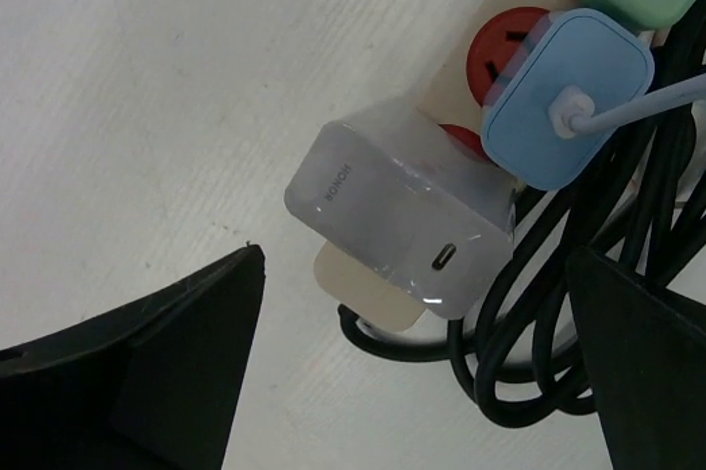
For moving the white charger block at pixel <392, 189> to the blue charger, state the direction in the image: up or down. up
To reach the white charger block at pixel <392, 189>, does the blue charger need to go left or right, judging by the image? left
